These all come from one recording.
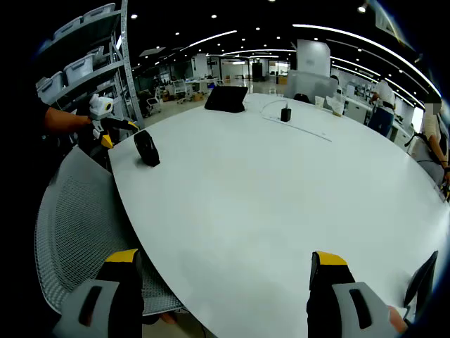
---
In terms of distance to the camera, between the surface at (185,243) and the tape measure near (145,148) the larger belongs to the tape measure near (145,148).
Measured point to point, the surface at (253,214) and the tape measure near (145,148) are 31.8cm apart.
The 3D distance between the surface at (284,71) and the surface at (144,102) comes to 492.9cm.
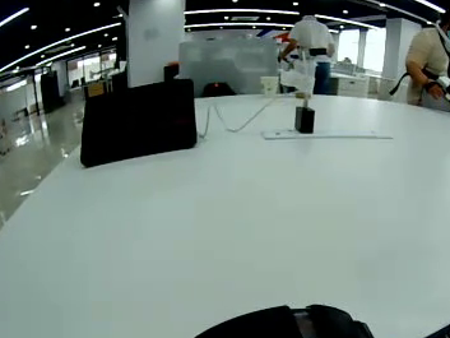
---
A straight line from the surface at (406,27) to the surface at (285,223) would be 620.5cm long.
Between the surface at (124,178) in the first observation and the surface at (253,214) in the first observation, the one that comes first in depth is the surface at (253,214) in the first observation.
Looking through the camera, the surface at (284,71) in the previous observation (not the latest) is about 421.5cm away.
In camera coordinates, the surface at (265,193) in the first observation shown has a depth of 26.5cm.
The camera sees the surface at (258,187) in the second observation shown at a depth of 35.6cm.
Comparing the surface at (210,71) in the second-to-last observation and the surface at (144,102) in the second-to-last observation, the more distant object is the surface at (210,71) in the second-to-last observation.
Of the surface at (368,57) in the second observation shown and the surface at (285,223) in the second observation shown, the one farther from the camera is the surface at (368,57) in the second observation shown.
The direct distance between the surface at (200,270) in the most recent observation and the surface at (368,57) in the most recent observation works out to 633.2cm.
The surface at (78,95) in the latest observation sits 490.0cm from the camera.
